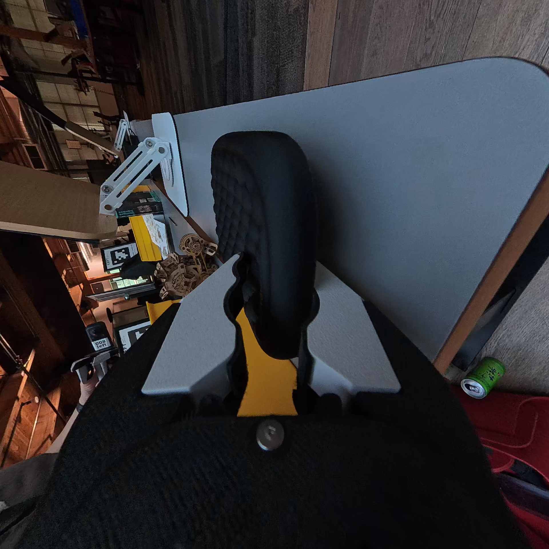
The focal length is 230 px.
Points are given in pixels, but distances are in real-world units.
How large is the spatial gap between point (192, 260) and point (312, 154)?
25.6 centimetres

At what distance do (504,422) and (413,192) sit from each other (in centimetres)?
79.2

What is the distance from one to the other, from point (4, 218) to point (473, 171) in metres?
0.435

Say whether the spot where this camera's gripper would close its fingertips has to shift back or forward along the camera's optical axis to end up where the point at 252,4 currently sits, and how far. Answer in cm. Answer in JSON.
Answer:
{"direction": "forward", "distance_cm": 108.8}

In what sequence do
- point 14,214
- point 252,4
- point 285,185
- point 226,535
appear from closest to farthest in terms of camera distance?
point 226,535
point 285,185
point 14,214
point 252,4

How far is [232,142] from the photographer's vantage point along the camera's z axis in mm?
122

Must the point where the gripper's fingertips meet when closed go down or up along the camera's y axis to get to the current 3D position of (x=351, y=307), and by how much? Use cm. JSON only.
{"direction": "down", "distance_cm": 2.6}

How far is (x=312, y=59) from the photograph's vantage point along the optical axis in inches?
39.14

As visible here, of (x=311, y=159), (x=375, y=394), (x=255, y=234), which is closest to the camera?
(x=375, y=394)

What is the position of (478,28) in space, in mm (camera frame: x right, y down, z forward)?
(498, -600, 562)

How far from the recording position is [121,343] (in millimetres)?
1323

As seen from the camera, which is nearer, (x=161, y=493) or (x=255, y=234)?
(x=161, y=493)

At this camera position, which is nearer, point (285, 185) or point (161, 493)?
point (161, 493)

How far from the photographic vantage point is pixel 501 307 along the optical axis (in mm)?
638

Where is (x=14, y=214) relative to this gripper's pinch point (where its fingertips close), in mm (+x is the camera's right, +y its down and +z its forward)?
(-327, -62, 138)

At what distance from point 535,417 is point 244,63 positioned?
202.9 centimetres

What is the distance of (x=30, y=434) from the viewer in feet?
13.837

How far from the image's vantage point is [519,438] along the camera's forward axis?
20.11 inches

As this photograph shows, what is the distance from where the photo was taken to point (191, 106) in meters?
2.449

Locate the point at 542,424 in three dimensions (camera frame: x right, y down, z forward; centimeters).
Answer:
(61.3, 34.3, 52.7)

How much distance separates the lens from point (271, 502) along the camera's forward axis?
4.1 centimetres

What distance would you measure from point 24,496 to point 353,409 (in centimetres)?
78.6

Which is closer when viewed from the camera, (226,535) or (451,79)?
(226,535)

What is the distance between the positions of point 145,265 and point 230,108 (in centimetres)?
153.3

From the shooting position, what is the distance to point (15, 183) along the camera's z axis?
0.380m

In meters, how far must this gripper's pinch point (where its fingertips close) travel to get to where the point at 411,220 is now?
0.084

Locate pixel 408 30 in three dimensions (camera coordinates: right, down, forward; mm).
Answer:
(398, -722, 683)
